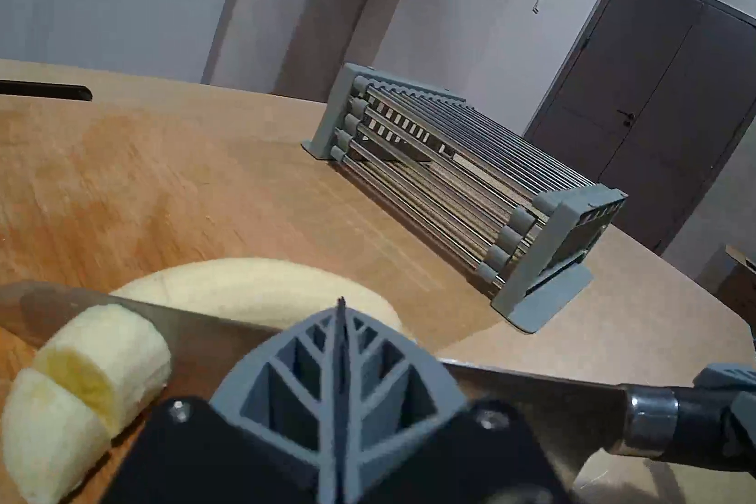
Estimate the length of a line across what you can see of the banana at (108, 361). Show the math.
Physical span ≈ 2.8 cm
Opposite edges: (77, 396), (146, 319)
Apparent span = √((146 − 77)² + (396 − 319)²) = 103 px
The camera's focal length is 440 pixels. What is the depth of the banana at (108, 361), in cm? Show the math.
Distance from the camera = focal length × physical span / apparent span = 440 × 2.8 / 103 = 12.0 cm
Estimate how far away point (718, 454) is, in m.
0.136
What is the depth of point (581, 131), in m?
3.883
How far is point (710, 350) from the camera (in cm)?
41.2
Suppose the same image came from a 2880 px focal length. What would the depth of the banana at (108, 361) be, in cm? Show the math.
Distance from the camera = focal length × physical span / apparent span = 2880 × 2.8 / 103 = 78.3 cm
